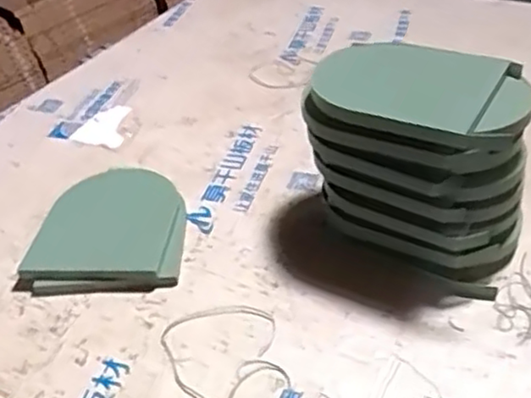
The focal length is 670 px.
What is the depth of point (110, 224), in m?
0.735
